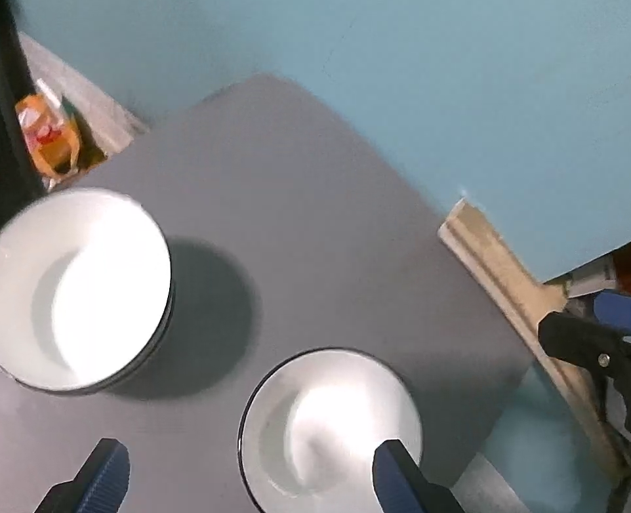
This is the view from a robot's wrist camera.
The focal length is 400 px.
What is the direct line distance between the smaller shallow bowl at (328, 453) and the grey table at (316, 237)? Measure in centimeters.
16.1

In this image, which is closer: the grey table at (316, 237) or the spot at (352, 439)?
spot at (352, 439)

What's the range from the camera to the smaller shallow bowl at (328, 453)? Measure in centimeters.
23.0

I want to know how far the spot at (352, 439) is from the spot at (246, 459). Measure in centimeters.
6.9

